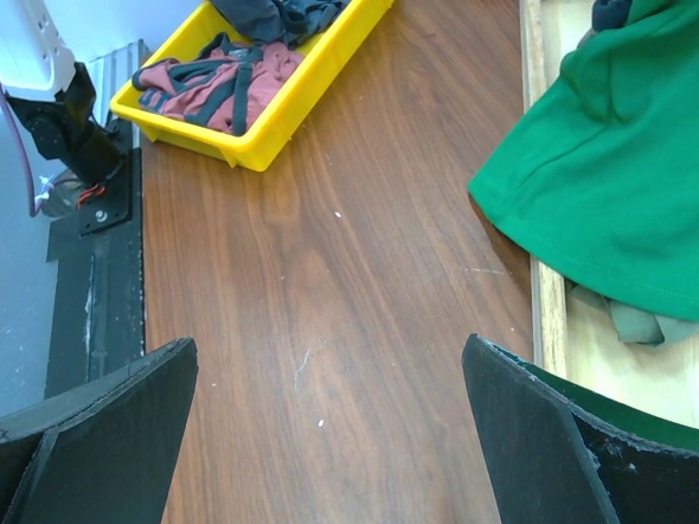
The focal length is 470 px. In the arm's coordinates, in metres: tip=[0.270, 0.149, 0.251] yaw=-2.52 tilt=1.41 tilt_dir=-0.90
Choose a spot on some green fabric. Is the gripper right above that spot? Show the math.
Green fabric: pixel (592, 183)
Spot straight below the gripper: (415, 470)
Offset right in the picture ≈ 0.155 m
Offset up in the picture ≈ 0.180 m
Picture right, in the arm's axes = (cos(yaw), sin(yaw)) = (cos(-2.52), sin(-2.52)) = (-0.813, -0.582)
Picture up, in the arm's axes = (-sin(yaw), cos(yaw)) = (0.582, -0.813)
Move = offset right × picture right + offset up × picture up = 0.155 × (-0.813, -0.582) + 0.180 × (0.582, -0.813) = (-0.021, -0.237) m
Target = tip + move = (0.270, 0.149) + (-0.021, -0.237) = (0.249, -0.088) m
Length of the move = √((-0.021)² + (-0.237)²) = 0.238 m
Lined up (within 0.02 m)? 0.238 ≥ 0.02, so no
